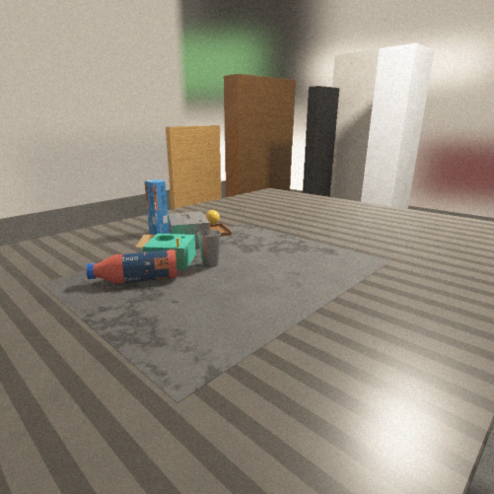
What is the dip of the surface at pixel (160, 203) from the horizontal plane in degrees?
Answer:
89
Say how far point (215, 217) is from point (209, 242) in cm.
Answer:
32.9
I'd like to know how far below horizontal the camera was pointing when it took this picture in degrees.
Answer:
20
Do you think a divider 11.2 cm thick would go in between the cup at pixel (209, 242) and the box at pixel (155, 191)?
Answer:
Yep.
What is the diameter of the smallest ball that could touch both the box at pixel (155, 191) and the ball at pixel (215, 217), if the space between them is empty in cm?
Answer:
12.8
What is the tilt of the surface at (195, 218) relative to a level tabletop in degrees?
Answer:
1
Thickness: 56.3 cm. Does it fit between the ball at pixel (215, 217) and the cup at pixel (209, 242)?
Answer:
Nope.
